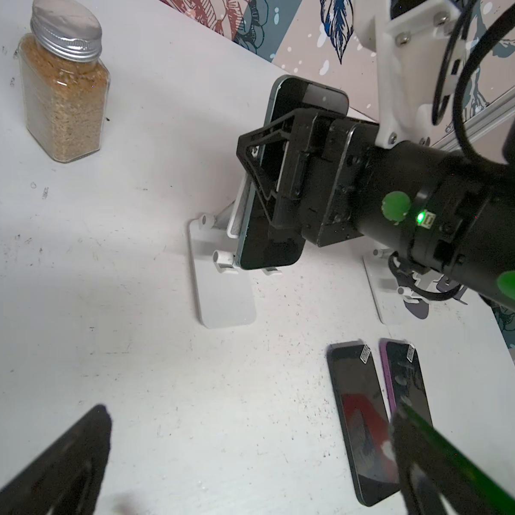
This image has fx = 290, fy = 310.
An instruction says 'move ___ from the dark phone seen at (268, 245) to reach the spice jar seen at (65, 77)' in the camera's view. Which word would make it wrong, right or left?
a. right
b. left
a
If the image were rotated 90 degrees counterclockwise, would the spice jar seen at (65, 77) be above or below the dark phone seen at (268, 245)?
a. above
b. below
b
